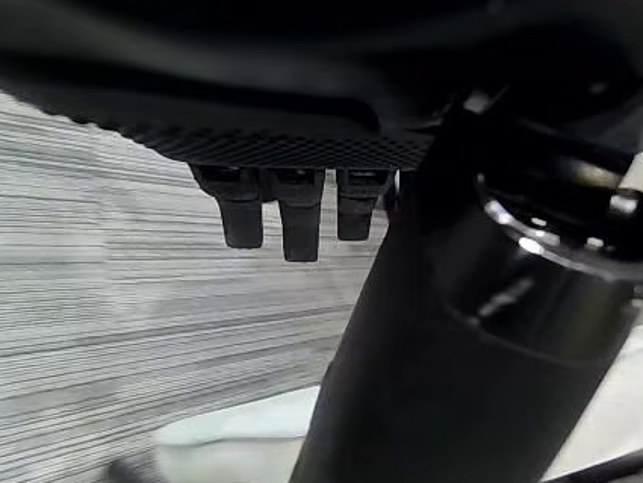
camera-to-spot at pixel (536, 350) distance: 2.5 inches
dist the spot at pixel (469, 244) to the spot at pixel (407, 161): 1.0 inches
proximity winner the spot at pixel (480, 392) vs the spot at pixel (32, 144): The spot at pixel (480, 392)
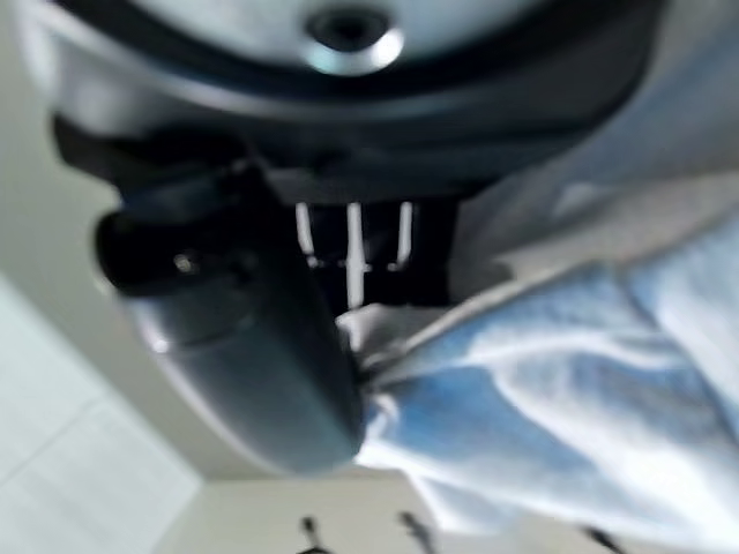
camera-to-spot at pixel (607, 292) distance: 2.7 inches
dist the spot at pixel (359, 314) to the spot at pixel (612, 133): 2.8 inches
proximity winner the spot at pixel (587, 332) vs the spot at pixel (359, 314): The spot at pixel (587, 332)
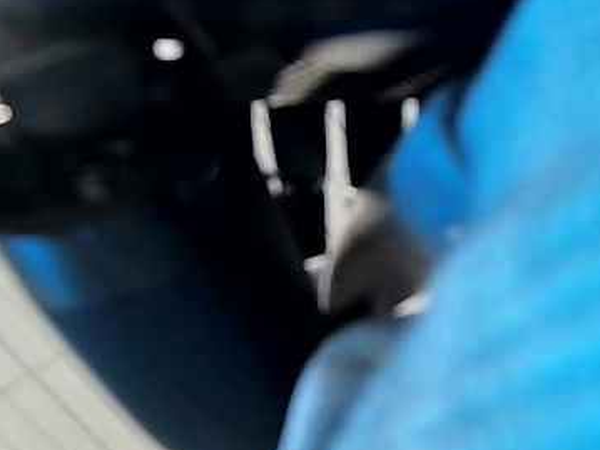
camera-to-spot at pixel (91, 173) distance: 2.5 inches
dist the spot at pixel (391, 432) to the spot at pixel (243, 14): 2.3 inches
